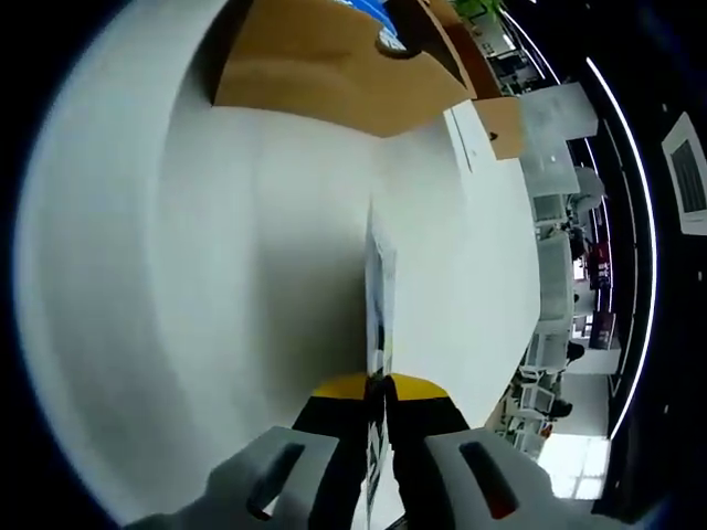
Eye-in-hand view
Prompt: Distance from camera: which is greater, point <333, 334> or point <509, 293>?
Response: Point <509, 293>, by depth.

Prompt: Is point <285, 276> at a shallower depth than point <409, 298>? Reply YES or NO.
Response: YES

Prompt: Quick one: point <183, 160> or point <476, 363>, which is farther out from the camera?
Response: I'd go with point <476, 363>.

